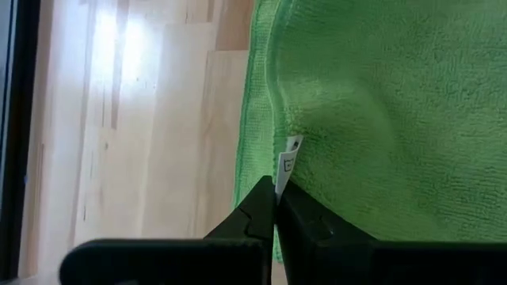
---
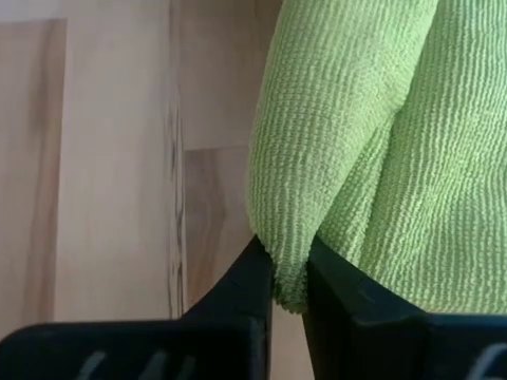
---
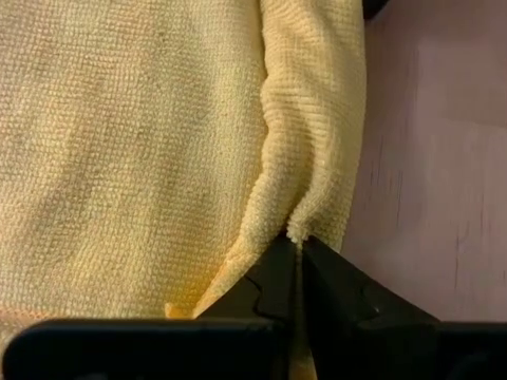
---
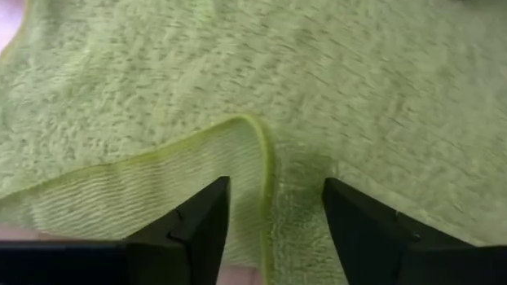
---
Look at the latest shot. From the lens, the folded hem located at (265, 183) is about 11.8 centimeters away.
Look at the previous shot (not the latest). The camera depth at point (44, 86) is 10.9 centimeters.
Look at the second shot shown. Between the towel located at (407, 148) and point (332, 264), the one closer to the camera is point (332, 264).
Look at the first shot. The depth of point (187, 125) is 19.4 centimeters.
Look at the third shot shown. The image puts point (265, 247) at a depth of 9.4 centimeters.
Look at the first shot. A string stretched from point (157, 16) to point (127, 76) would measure 5.8 centimeters.
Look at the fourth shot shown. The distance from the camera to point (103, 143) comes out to 12.9 centimeters.
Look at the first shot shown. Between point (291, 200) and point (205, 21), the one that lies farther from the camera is point (205, 21).
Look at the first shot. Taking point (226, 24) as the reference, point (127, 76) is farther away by 4.1 centimeters.
